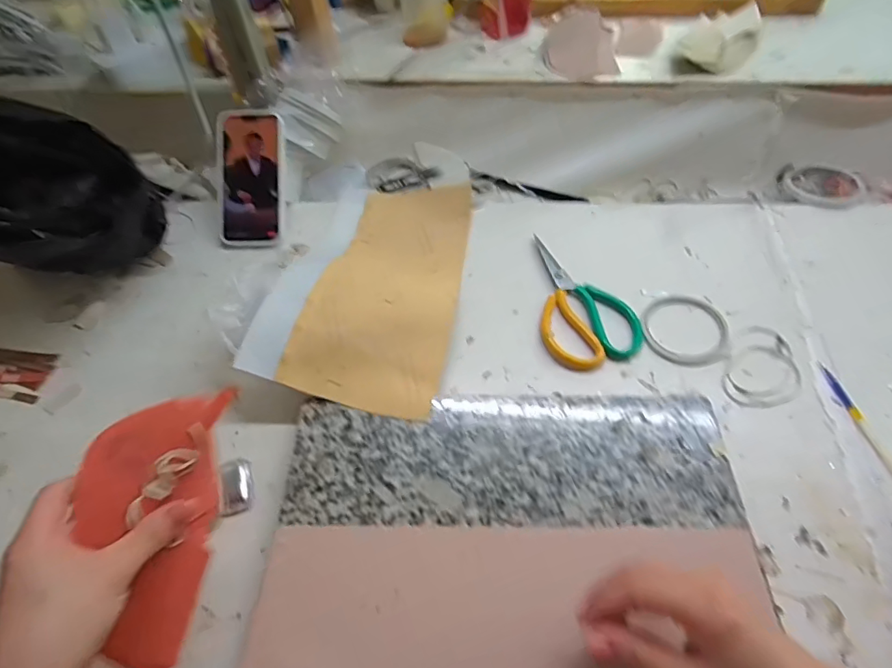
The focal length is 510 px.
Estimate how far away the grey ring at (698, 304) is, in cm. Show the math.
Edges: (642, 329), (729, 329)
Real span across the line of sight ≈ 9.2 cm
Span in pixels = 729 − 642 = 87 px
Depth = focal length × real span / span in pixels = 510 × 9.2 / 87 = 53.9 cm
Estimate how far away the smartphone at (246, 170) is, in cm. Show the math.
Edges: (249, 109), (249, 247)
Real span across the line of sight ≈ 17.6 cm
Span in pixels = 247 − 109 = 138 px
Depth = focal length × real span / span in pixels = 510 × 17.6 / 138 = 65.0 cm
